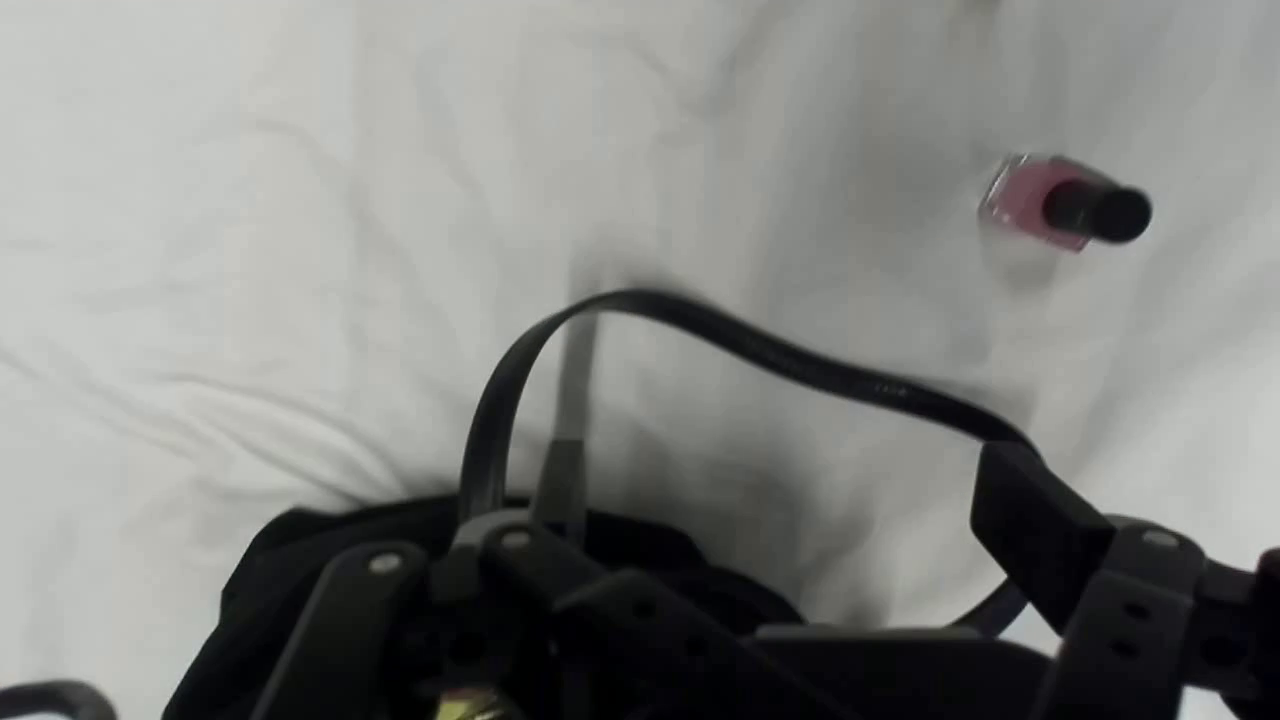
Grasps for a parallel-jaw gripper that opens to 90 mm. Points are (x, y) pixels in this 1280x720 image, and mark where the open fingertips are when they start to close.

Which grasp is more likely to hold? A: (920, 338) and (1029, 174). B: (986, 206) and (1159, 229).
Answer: B

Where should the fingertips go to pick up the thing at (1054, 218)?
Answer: [[1051, 273], [1090, 137]]

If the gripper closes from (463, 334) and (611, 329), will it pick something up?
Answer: Yes

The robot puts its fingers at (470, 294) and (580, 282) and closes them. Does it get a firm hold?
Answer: No

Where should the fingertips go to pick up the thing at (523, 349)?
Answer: [[501, 346], [574, 326]]

